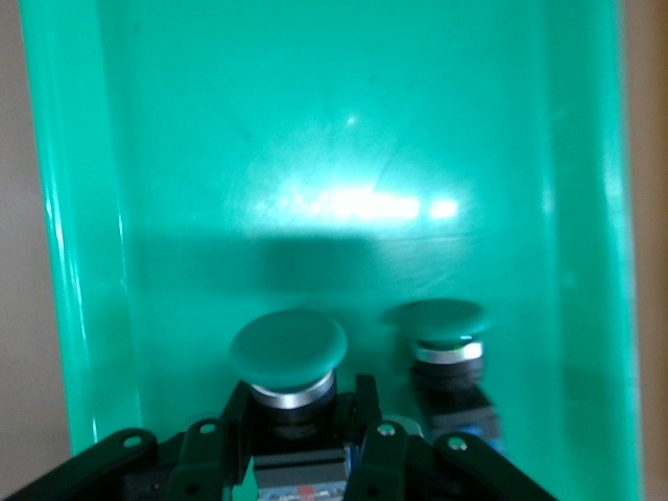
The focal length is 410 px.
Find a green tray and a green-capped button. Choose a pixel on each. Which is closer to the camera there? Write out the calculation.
Green tray: at (349, 161), depth ≈ 19.7 cm
Green-capped button: at (286, 349), depth ≈ 13.7 cm
Depths: 13.7 < 19.7
Closer: green-capped button
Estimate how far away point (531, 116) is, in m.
0.196
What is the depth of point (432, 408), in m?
0.171
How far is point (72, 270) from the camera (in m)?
0.177
